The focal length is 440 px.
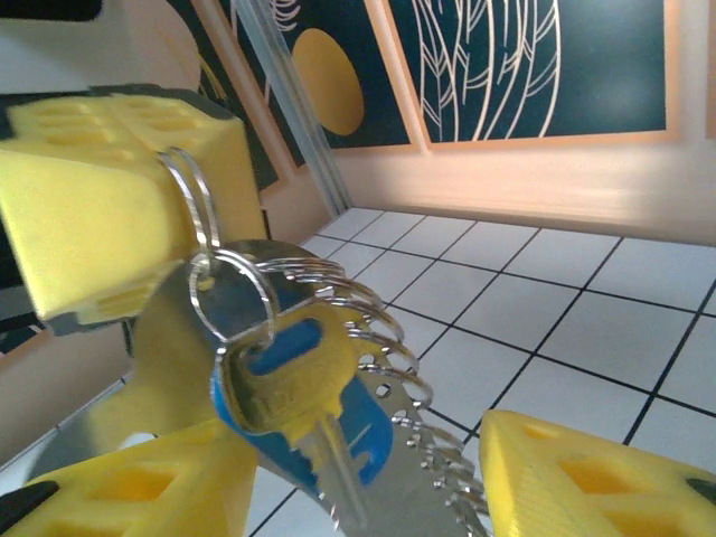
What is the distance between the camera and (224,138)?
93mm

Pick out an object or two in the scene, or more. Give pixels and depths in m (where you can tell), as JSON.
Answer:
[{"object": "keyring", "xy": [191, 210]}, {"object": "keys", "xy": [308, 420], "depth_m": 0.093}]

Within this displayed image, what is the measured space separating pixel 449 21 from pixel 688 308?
405 mm

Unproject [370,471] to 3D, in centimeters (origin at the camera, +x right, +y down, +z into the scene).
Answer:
(0.3, 4.9, 11.0)

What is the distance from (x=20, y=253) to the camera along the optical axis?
80mm

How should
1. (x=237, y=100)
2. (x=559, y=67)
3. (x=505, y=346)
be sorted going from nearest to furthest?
(x=505, y=346) < (x=559, y=67) < (x=237, y=100)

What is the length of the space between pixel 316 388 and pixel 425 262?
1.751ft

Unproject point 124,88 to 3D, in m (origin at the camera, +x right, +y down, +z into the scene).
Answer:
(-0.066, -0.052, 0.124)

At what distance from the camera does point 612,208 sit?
517 mm

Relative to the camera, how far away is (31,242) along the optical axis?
0.08 m

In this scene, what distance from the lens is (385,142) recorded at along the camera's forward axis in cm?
73.4

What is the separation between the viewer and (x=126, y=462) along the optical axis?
0.231 ft

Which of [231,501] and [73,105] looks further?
[73,105]

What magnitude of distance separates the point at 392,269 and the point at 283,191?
325mm

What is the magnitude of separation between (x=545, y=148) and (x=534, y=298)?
0.19 m

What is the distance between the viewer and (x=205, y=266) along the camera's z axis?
0.08 m

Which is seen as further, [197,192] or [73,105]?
[73,105]

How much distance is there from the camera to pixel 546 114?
509 mm
